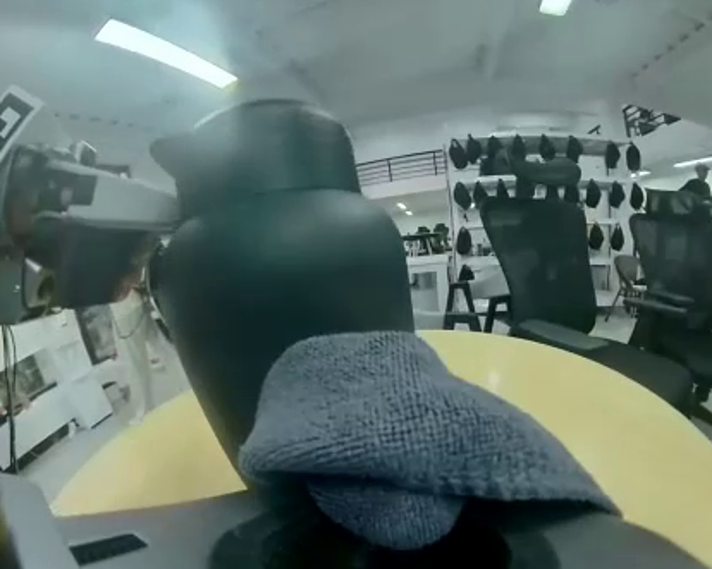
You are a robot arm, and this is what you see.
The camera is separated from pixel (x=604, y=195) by 1.977 metres.
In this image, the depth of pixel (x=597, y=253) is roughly 2.046 metres.
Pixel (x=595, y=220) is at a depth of 2.006 metres.
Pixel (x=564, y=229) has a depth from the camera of 0.859 metres.
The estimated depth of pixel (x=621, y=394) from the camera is 0.155 metres.
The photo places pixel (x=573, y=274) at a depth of 0.821 metres.
